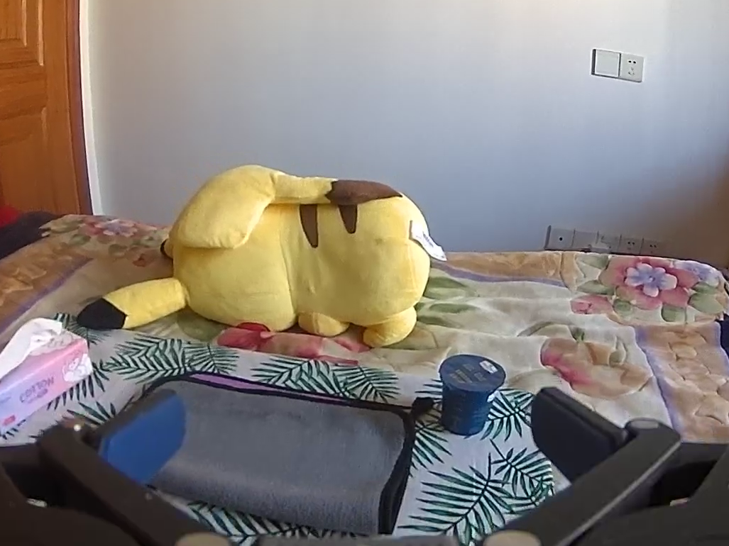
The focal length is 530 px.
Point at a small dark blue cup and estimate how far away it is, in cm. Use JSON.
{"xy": [467, 388], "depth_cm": 50.2}
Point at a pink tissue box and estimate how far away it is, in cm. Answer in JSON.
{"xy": [27, 379], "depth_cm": 48.5}
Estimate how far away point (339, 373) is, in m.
0.63
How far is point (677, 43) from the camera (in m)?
1.33
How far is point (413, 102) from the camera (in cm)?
161.7
